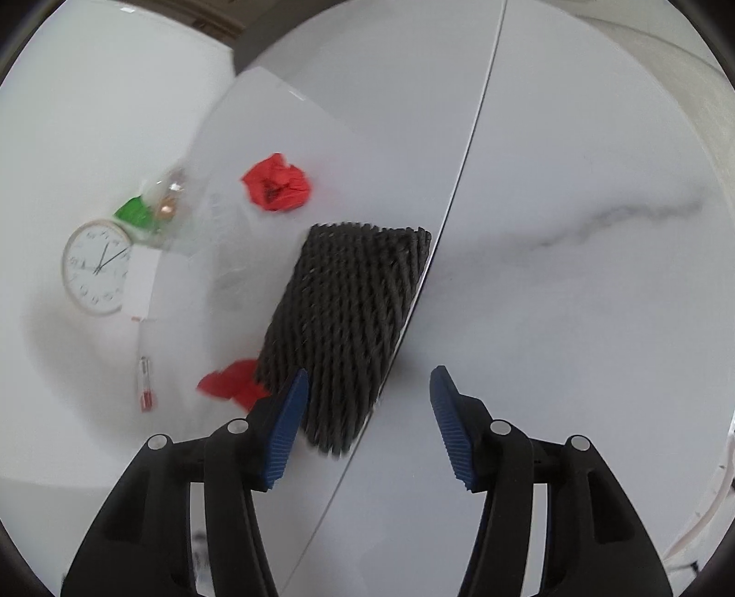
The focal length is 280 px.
Input: Using depth, how far is the spot at pixel (x=577, y=181) from the black woven basket at (x=349, y=331) in meters? Tell me briefly.
Output: Straight line: 0.147 m.
Input: depth from camera for the spot at pixel (x=249, y=478)
Measure in meters. Answer in a sentence.
Output: Its depth is about 0.061 m.
Input: At what distance from the camera does the black woven basket at (x=349, y=331) appear in meters? Answer in a sentence.
Output: The black woven basket at (x=349, y=331) sits about 0.146 m away.
Input: Looking at this photo, what's the depth of the spot at pixel (x=261, y=465) in meters? Tell me briefly.
Output: Around 0.064 m.
Input: How far from the camera would you say the spot at pixel (x=595, y=255) is in meters? Tell me briefly.
Output: About 0.102 m from the camera.
